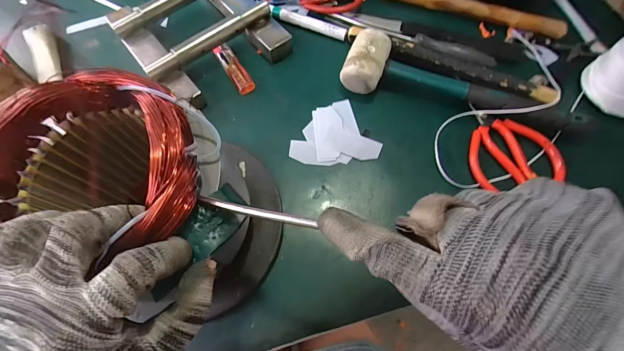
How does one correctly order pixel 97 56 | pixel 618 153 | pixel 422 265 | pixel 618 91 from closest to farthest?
pixel 422 265
pixel 618 91
pixel 618 153
pixel 97 56

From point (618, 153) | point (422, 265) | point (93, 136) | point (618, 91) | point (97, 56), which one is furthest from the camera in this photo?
point (97, 56)

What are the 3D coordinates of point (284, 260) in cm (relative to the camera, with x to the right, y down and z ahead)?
(-2.9, 9.0, 34.1)

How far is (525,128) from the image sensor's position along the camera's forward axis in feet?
1.215

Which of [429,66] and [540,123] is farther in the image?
[429,66]

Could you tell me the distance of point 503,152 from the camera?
1.171ft

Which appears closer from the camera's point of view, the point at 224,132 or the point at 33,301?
the point at 33,301

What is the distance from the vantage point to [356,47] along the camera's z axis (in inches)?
15.19

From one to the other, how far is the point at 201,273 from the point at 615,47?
47.6 cm

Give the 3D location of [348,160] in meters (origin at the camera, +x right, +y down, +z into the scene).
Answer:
(0.043, -0.017, 0.378)

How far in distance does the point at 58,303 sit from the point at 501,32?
0.523 metres

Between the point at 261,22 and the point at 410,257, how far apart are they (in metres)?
0.394

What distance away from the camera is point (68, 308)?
0.479 feet

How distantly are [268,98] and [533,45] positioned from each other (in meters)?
0.348

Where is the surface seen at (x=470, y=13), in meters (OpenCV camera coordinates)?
(0.212, -0.218, 0.433)

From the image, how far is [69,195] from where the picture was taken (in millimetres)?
247

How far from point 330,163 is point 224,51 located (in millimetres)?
213

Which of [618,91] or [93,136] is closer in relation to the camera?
[93,136]

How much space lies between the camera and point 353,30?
42.9 cm

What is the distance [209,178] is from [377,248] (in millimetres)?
130

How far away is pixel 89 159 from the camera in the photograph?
0.829 ft

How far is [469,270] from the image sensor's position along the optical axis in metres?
0.121

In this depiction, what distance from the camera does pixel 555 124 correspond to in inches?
13.98
